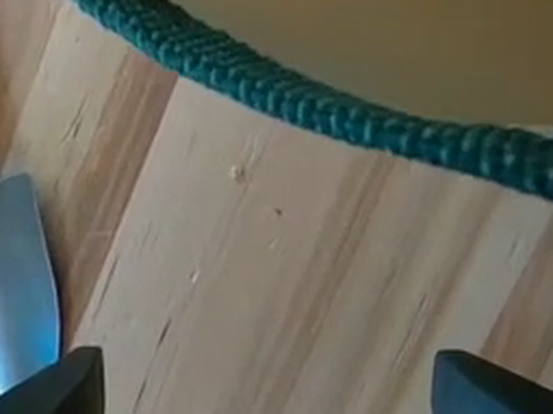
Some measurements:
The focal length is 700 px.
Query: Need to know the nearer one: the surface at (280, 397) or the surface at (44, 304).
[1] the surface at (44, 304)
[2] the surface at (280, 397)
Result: 2
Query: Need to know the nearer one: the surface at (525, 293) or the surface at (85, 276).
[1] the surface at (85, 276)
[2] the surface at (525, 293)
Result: 2
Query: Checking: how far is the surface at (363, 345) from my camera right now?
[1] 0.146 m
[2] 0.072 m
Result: 1
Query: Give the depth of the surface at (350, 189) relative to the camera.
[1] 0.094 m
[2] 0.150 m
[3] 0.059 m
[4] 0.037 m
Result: 2
